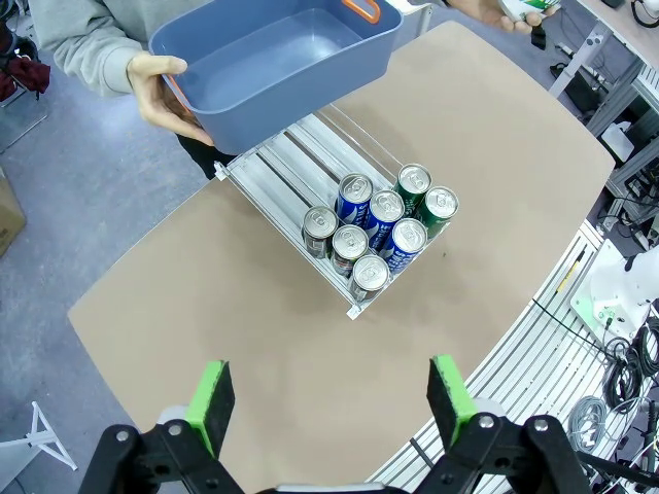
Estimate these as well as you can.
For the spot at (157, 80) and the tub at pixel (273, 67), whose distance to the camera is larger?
the tub at pixel (273, 67)
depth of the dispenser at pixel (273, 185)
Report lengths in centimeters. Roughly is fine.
68 cm
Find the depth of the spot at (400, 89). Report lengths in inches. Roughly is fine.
30 in
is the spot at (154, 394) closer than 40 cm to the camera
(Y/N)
N
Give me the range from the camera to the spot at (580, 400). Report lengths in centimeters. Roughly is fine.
70 cm
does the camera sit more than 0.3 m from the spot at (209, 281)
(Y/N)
Y
